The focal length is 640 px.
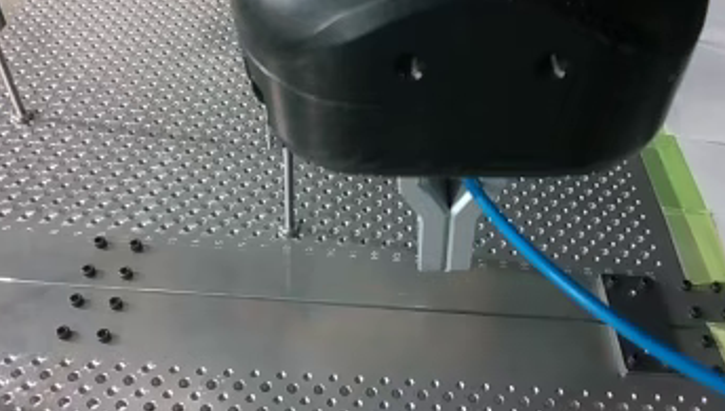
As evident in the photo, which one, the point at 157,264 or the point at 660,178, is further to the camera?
the point at 660,178

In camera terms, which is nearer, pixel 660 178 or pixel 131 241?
pixel 131 241

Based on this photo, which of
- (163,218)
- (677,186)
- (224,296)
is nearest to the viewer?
(224,296)

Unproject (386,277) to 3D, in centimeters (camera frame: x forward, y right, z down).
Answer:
(56.7, 2.2, 6.4)

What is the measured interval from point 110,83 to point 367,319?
40.5 centimetres

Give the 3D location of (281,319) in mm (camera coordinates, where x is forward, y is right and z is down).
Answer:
(530, -67, 94)

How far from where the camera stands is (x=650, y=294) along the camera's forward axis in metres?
0.570

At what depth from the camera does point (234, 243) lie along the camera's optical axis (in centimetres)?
58.0

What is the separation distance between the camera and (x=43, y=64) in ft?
2.400

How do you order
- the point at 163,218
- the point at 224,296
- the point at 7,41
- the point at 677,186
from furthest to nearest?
the point at 7,41 → the point at 677,186 → the point at 163,218 → the point at 224,296

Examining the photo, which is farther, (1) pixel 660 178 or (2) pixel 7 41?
(2) pixel 7 41

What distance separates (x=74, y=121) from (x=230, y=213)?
0.676 ft

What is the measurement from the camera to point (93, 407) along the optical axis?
1.553 feet

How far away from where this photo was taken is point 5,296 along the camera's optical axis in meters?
0.527

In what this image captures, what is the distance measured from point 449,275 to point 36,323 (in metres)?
0.338

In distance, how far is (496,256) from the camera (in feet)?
1.944

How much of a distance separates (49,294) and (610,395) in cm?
45.8

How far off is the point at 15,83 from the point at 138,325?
13.89 inches

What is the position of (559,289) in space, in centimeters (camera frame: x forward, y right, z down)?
(57.3, 17.9, 7.7)

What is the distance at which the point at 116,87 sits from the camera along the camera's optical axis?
715 mm

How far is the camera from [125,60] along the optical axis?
749 mm

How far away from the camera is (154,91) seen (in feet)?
2.346

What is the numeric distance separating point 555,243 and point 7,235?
0.492 metres
